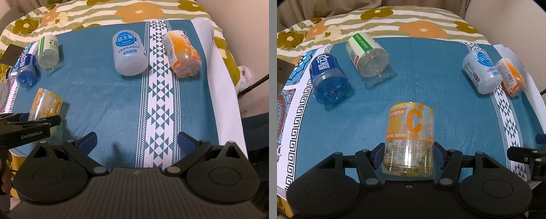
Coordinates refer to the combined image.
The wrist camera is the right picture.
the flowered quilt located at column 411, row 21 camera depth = 0.667 metres
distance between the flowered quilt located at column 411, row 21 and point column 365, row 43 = 0.708 metres
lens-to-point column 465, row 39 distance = 0.604 metres
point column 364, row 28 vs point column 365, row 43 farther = point column 364, row 28
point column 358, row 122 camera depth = 0.189 metres
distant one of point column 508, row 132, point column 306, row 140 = point column 508, row 132
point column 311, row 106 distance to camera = 0.194 metres
